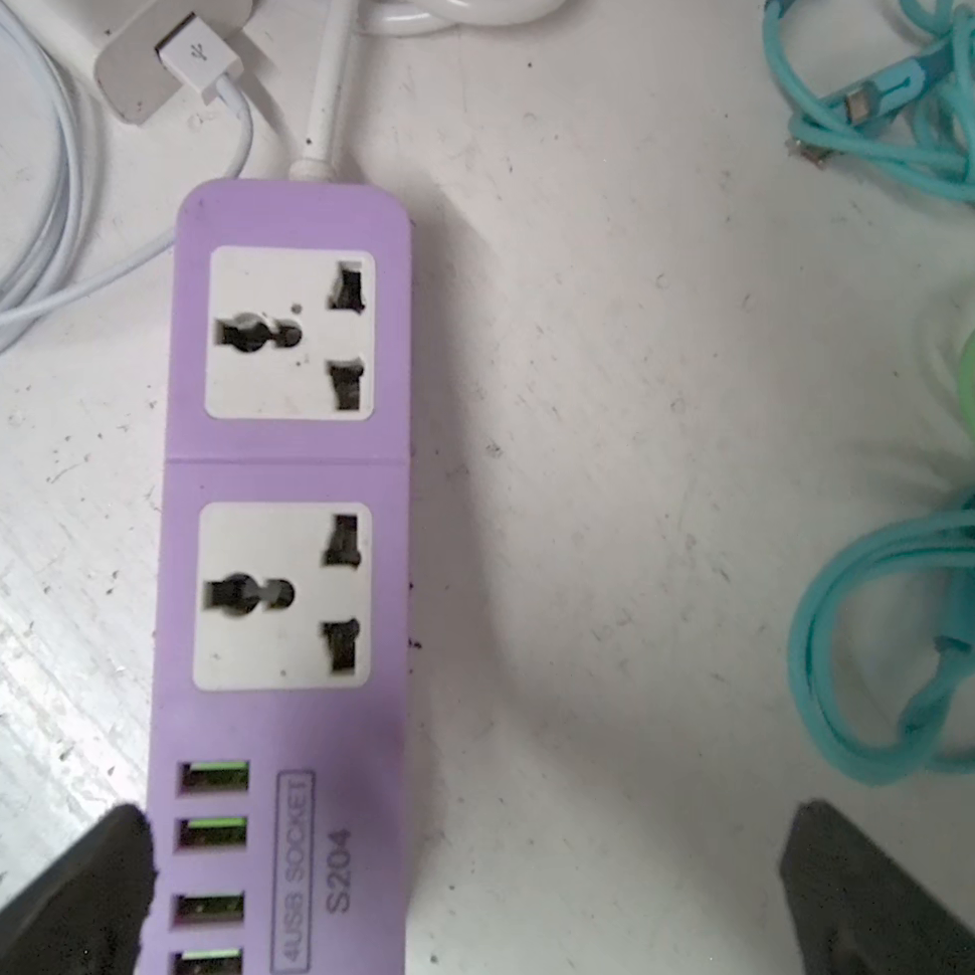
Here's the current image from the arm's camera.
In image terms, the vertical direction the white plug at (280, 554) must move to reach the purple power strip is down.
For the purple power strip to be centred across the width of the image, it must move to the right.
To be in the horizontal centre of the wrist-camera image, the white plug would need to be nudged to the right.
